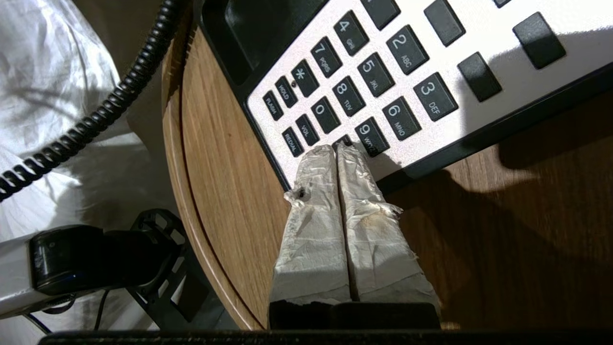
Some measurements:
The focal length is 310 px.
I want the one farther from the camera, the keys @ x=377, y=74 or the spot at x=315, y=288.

the keys @ x=377, y=74

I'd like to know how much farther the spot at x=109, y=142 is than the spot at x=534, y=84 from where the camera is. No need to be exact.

roughly 37 cm

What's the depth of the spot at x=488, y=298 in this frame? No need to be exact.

roughly 15 cm

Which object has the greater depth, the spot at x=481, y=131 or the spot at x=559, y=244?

the spot at x=559, y=244

